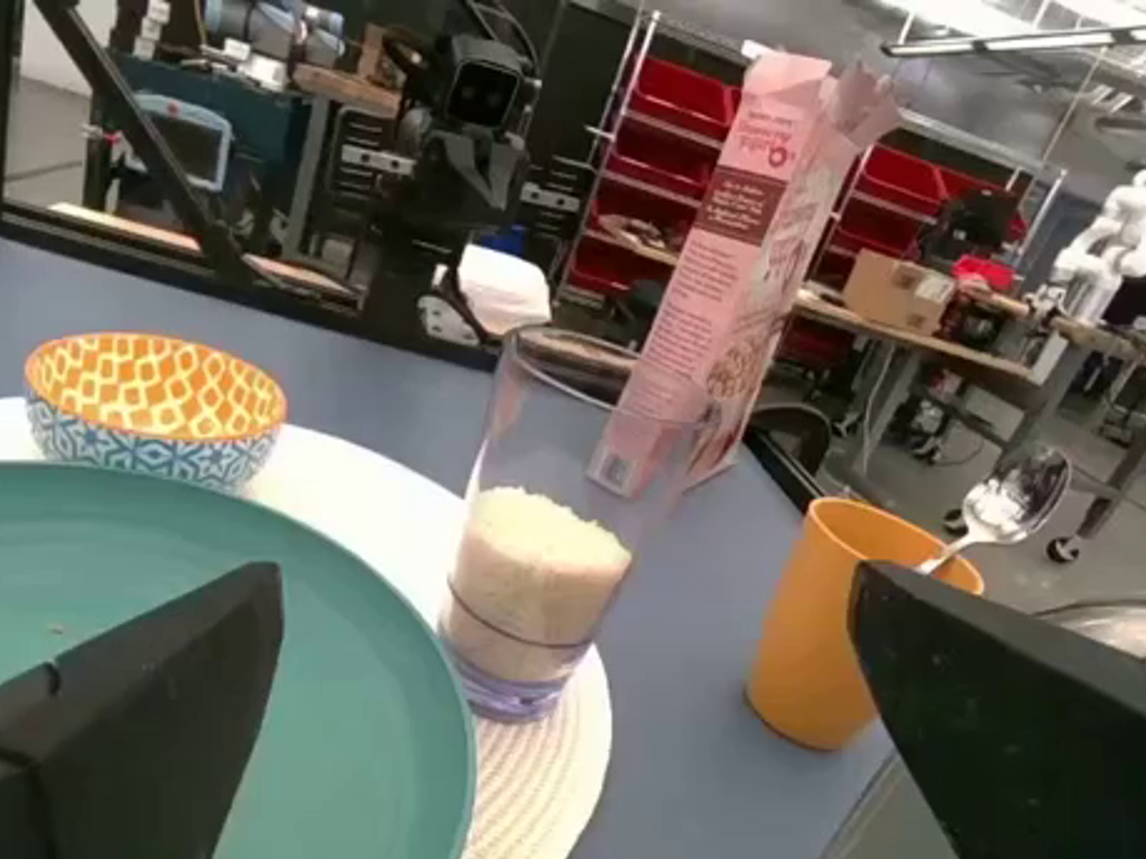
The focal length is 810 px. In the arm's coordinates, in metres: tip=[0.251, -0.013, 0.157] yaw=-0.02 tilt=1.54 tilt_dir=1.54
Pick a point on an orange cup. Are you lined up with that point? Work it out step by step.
Orange cup: at (807, 682)
Where the gripper would land if lowered straight down: below the picture
Offset right in the picture: about 0.179 m
Offset up in the picture: about 0.203 m
Picture right, in the arm's axes = (cos(yaw), sin(yaw)) = (cos(-0.02), sin(-0.02)) = (1.000, -0.020)
Picture up, in the arm's axes = (-sin(yaw), cos(yaw)) = (0.020, 1.000)
Move = offset right * picture right + offset up * picture up = 0.179 * (1.000, -0.020) + 0.203 * (0.020, 1.000) = (0.183, 0.199) m
Goal = tip + move = (0.251, -0.013) + (0.183, 0.199) = (0.434, 0.186) m
Distance to move = sqrt(0.183^2 + 0.199^2) = 0.270 m
Lined up (within 0.02 m)? 0.270 >= 0.02, so no
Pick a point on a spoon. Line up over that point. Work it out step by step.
Spoon: at (1012, 503)
Where the gripper would land if lowered straight down: below the picture
Offset right in the picture: about 0.248 m
Offset up in the picture: about 0.235 m
Picture right, in the arm's axes = (cos(yaw), sin(yaw)) = (cos(-0.02), sin(-0.02)) = (1.000, -0.020)
Picture up, in the arm's axes = (-sin(yaw), cos(yaw)) = (0.020, 1.000)
Move = offset right * picture right + offset up * picture up = 0.248 * (1.000, -0.020) + 0.235 * (0.020, 1.000) = (0.253, 0.230) m
Goal = tip + move = (0.251, -0.013) + (0.253, 0.230) = (0.504, 0.217) m
Distance to move = sqrt(0.253^2 + 0.230^2) = 0.342 m
Lined up already (within 0.02 m)? 0.342 >= 0.02, so no
